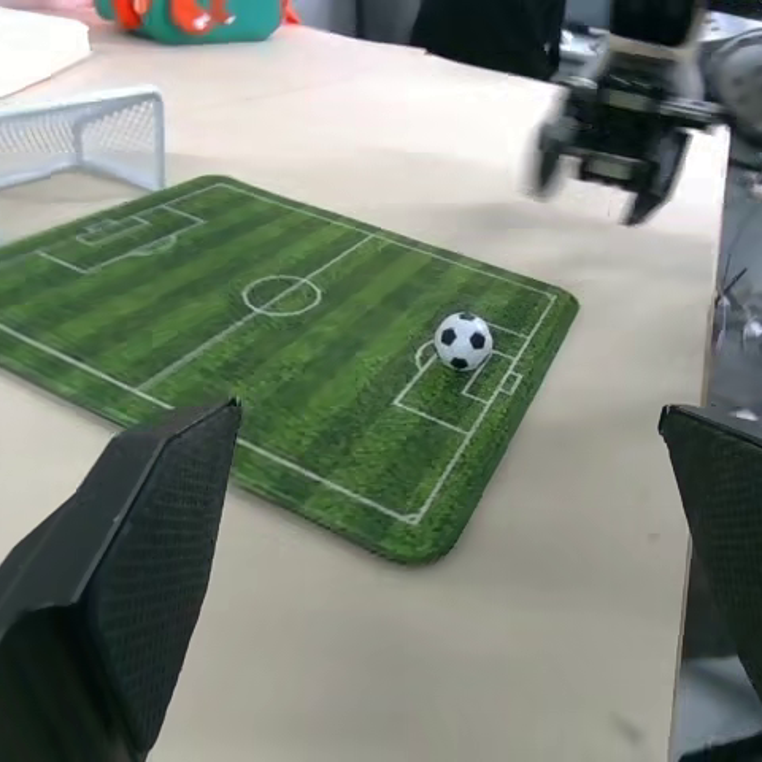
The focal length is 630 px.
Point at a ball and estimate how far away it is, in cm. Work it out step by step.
Pixel: (464, 342)
Opposite edges: (434, 342), (492, 342)
Apparent size = 492 - 434 = 58 px
Actual size ≈ 2.3 cm
Distance from the camera = focal length * actual size / apparent size = 630 * 2.3 / 58 = 25.0 cm
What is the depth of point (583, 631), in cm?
15.8
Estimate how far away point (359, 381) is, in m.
0.235
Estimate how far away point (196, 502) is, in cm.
8.2
